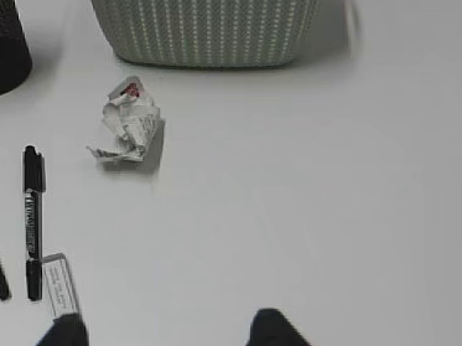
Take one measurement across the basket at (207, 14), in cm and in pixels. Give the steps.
True size ≈ 17.5 cm
Opposite edges: (97, 13), (316, 13)
Apparent size = 316 - 97 = 219 px
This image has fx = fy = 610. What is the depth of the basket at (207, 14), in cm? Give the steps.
Depth = focal length * true size / apparent size = 610 * 17.5 / 219 = 48.7 cm
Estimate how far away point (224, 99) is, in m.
0.496
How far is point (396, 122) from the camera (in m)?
0.467
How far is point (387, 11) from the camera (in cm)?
55.5
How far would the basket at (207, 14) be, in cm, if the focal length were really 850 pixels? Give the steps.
Depth = focal length * true size / apparent size = 850 * 17.5 / 219 = 67.9 cm
